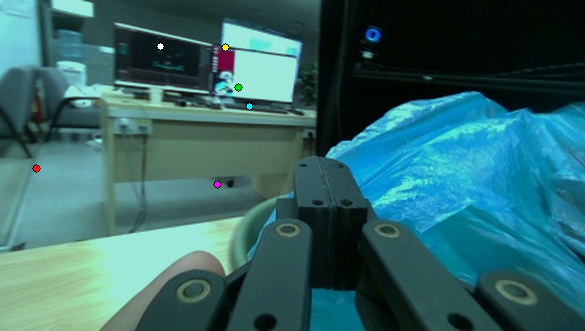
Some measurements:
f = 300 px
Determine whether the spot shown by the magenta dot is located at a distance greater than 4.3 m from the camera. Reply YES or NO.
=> NO.
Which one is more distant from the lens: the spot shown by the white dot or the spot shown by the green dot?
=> The spot shown by the green dot, I'd say.
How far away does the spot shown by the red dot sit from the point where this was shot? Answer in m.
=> It's 2.44 m away.
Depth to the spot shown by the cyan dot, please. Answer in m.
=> About 2.15 m from the camera.
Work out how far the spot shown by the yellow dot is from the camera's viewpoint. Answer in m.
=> Roughly 2.15 m.
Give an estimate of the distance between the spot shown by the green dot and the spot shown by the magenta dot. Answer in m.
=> Somewhere around 0.95 m.
